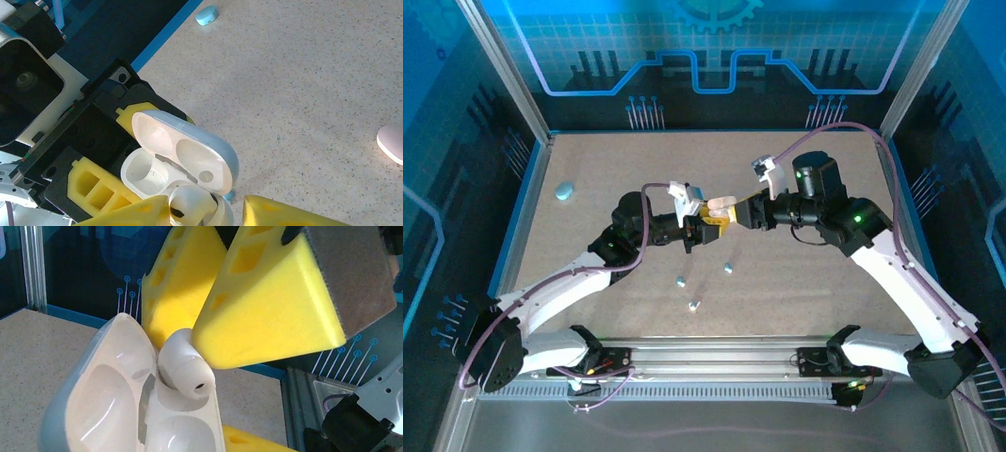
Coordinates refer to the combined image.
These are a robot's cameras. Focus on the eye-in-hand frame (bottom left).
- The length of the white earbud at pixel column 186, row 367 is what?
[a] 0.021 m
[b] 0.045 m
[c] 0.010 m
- a
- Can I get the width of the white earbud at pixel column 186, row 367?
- 0.014 m
